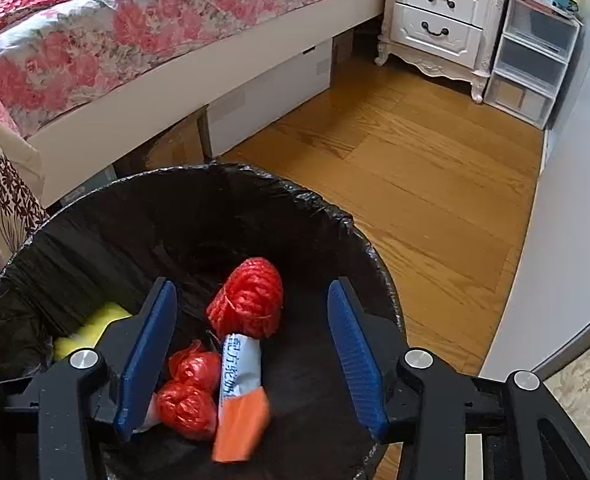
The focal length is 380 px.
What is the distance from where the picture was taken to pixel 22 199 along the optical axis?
31.9 cm

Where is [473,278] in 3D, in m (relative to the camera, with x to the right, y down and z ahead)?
(0.465, 0.109, 0.909)

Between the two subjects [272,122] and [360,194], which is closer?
[360,194]

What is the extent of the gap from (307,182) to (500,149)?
30.75 inches

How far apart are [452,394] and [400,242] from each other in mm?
940

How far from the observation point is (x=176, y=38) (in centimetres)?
71.5

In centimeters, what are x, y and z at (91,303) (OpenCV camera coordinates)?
(-15.7, 5.4, 26.4)

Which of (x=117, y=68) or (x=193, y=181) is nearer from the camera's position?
(x=193, y=181)

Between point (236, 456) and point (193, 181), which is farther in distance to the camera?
point (193, 181)

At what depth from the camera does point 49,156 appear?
614 mm

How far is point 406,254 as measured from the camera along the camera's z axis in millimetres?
954

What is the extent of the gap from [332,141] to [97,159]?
76.7 cm

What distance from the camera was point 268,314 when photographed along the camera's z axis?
0.965 feet

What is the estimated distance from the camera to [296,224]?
0.916 ft

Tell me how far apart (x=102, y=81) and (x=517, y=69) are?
5.100ft

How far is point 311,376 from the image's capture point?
0.252 meters

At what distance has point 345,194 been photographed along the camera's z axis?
108.2cm

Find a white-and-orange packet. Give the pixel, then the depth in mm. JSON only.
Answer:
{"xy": [240, 387], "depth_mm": 266}
